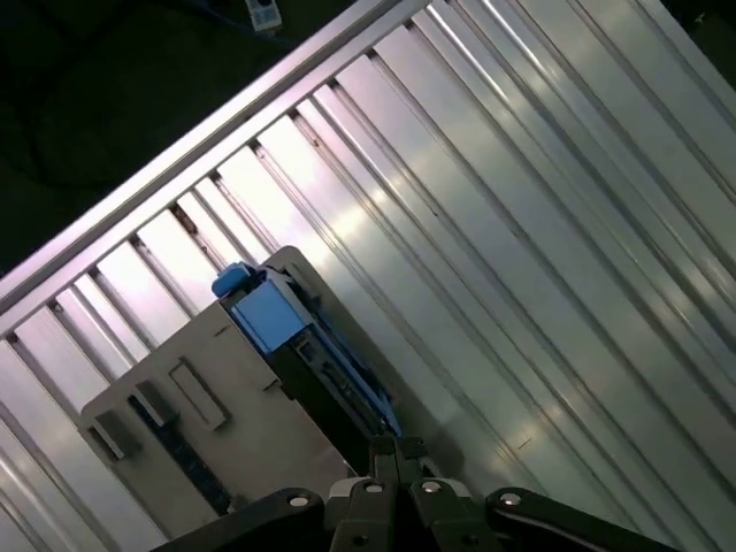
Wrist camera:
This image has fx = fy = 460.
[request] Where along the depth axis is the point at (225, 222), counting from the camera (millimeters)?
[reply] 359 millimeters
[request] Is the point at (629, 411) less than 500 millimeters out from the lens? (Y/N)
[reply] Y
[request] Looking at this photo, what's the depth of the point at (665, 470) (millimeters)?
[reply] 362 millimeters
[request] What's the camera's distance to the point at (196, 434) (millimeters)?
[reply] 342 millimeters
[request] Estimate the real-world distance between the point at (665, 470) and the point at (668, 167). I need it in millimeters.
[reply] 246 millimeters
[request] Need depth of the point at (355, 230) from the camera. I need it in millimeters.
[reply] 362 millimeters
